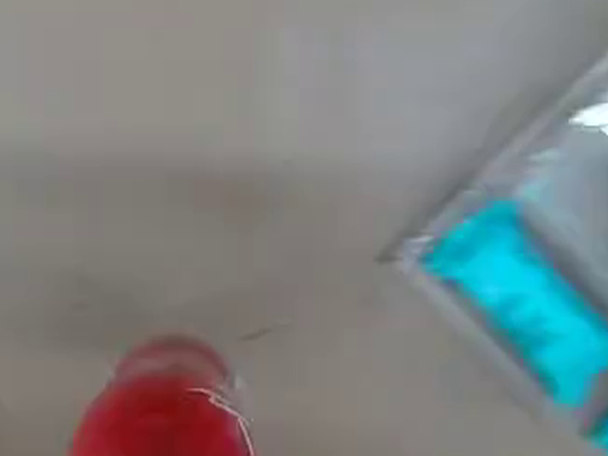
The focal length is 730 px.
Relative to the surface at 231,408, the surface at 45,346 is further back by twelve inches.
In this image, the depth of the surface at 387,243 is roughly nineteen inches.
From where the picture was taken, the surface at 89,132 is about nineteen inches away.
